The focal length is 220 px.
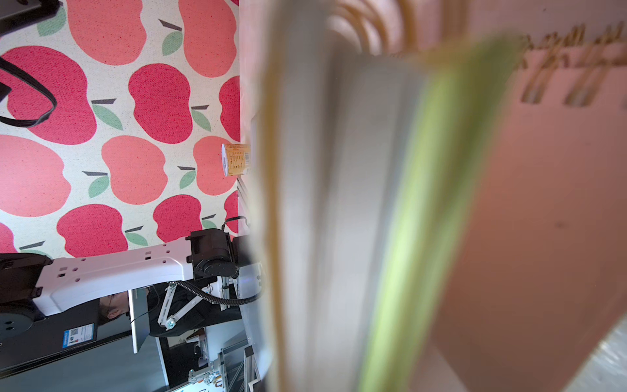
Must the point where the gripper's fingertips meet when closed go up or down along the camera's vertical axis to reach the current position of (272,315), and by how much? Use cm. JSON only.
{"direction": "down", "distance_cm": 7.0}

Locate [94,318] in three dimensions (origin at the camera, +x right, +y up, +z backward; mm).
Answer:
(-769, -416, -768)

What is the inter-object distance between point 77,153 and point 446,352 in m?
0.796

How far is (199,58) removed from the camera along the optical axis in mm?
582

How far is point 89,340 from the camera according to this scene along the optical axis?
746mm

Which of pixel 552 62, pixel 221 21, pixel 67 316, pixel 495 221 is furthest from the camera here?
pixel 67 316

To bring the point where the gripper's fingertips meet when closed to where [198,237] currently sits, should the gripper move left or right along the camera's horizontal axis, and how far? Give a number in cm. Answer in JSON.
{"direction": "left", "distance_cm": 22.4}

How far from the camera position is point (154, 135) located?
1.966 feet

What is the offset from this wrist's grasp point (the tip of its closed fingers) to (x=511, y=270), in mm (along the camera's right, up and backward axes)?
(99, 13, -15)

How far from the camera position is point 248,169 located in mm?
542

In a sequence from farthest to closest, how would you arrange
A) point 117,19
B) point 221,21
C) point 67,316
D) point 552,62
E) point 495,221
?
point 67,316
point 221,21
point 117,19
point 495,221
point 552,62

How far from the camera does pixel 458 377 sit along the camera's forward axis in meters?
0.138

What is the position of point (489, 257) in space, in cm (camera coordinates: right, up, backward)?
(9.5, -3.3, -11.8)

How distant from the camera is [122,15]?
1.595ft

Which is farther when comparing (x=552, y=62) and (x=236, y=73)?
(x=236, y=73)

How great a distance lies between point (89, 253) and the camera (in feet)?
2.079

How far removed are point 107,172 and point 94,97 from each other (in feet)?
0.572

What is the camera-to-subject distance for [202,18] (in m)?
0.555

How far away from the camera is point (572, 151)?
89mm

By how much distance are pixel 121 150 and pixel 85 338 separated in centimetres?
64.5

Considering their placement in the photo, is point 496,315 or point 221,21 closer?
point 496,315

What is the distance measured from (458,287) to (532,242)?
47mm

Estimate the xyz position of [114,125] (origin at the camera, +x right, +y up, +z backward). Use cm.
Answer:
(-50.4, 15.2, -55.1)

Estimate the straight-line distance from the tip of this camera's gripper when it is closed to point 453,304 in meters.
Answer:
0.097

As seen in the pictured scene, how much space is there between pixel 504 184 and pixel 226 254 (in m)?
0.429

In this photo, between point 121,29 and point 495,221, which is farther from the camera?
point 121,29

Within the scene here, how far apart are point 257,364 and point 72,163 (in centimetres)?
75.7
